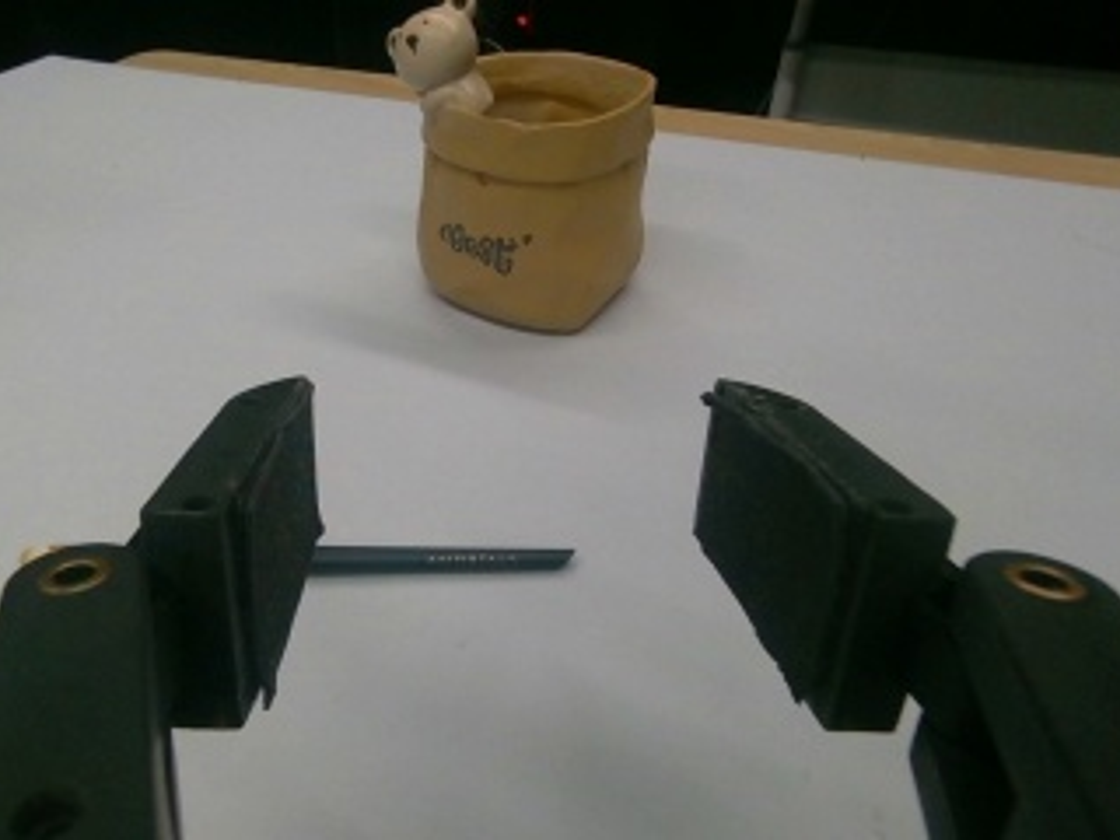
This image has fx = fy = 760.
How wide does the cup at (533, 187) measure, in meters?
0.074 m
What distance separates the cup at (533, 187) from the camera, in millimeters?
239 mm
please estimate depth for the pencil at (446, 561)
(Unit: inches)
7.8 in
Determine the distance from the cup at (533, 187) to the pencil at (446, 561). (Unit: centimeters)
12.0 cm
